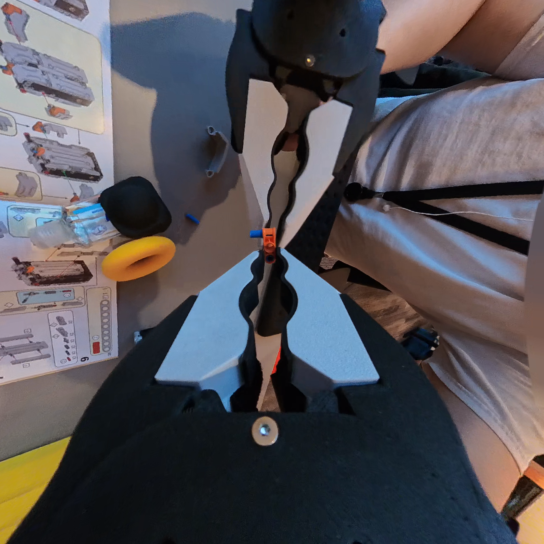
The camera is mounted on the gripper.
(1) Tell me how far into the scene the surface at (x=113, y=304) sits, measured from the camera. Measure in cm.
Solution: around 25.3 cm
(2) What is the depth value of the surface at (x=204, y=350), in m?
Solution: around 0.073 m
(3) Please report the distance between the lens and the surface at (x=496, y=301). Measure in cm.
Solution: around 28.9 cm
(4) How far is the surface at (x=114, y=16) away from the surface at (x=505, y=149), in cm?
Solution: around 40.6 cm
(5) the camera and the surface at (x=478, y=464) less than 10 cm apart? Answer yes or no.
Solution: no
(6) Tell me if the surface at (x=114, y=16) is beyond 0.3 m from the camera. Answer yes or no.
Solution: no
